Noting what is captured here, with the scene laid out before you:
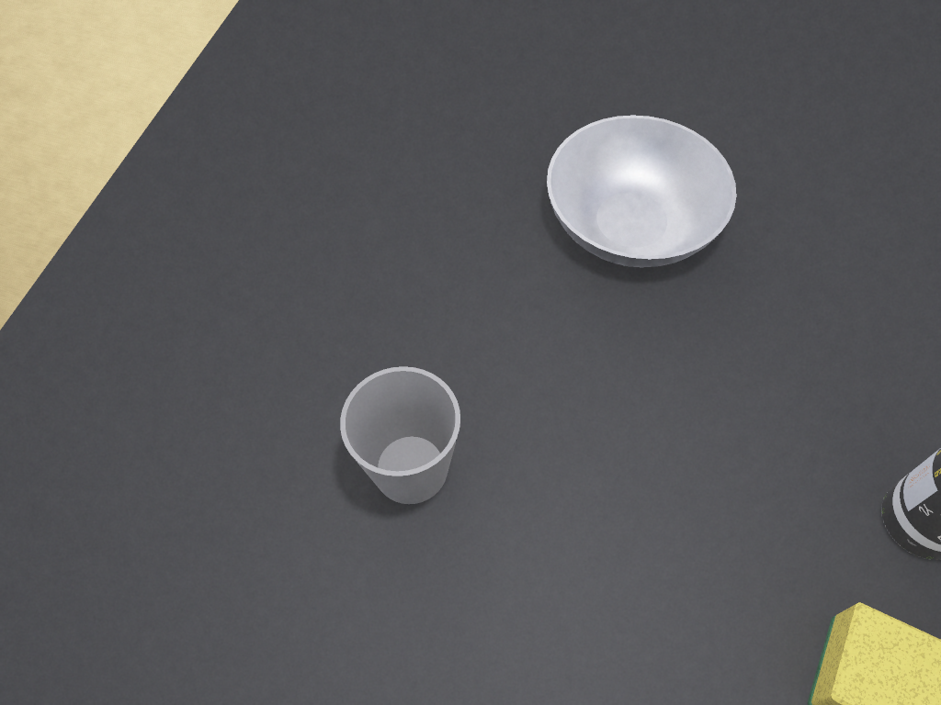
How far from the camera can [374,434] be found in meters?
0.533

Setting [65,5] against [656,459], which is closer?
[656,459]

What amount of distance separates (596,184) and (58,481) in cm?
46.0

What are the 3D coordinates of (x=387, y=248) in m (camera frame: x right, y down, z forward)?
(-0.066, -0.083, 0.645)

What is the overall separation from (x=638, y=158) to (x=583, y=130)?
0.056 meters

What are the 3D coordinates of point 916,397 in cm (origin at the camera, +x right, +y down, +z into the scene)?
(31.6, 3.2, 57.2)

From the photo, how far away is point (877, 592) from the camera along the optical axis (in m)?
0.506

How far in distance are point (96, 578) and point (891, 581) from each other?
19.87 inches

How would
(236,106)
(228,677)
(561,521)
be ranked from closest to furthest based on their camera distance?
(228,677) → (561,521) → (236,106)

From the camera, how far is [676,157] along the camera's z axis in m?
0.654

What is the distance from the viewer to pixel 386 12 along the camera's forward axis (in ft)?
2.581

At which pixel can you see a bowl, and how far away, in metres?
[640,190], 0.665 metres

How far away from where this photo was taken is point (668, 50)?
754 millimetres

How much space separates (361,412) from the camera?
19.93 inches

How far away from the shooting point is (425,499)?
53.7 centimetres

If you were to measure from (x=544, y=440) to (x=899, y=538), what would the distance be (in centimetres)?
23.3

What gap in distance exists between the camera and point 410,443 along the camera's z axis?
55.6cm

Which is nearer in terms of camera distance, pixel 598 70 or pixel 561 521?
pixel 561 521
